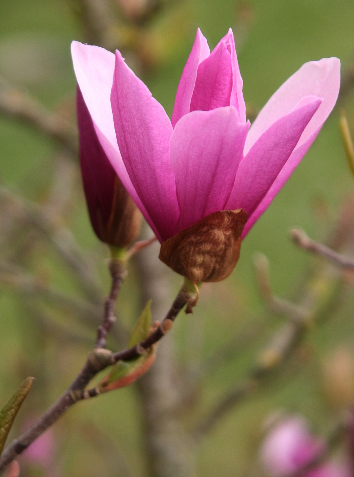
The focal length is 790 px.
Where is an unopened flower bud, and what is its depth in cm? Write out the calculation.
Pixel: (104, 188)
Endpoints: (78, 89), (124, 245)
Size in the image = sqrt((124 - 78)^2 + (245 - 89)^2) = 163 px
Physical size: about 6.0 cm
Distance from the camera = focal length * physical size / size in the image = 790 * 6.0 / 163 = 29.1 cm
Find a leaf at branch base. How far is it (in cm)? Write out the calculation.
Pixel: (136, 364)
Endpoints: (105, 392), (150, 300)
Size in the image = sqrt((150 - 105)^2 + (392 - 300)^2) = 102 px
Physical size: about 3.6 cm
Distance from the camera = focal length * physical size / size in the image = 790 * 3.6 / 102 = 27.9 cm
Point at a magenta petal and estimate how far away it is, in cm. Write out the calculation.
Pixel: (146, 147)
Endpoints: (117, 51), (168, 235)
Size in the image = sqrt((168 - 117)^2 + (235 - 51)^2) = 191 px
Physical size: about 6.2 cm
Distance from the camera = focal length * physical size / size in the image = 790 * 6.2 / 191 = 25.6 cm
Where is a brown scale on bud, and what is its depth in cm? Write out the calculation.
Pixel: (207, 247)
Endpoints: (171, 268), (246, 220)
Size in the image = sqrt((246 - 171)^2 + (268 - 220)^2) = 89 px
Physical size: about 2.9 cm
Distance from the camera = focal length * physical size / size in the image = 790 * 2.9 / 89 = 25.7 cm
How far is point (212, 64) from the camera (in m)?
0.26
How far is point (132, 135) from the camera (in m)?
0.25
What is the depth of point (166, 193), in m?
0.26
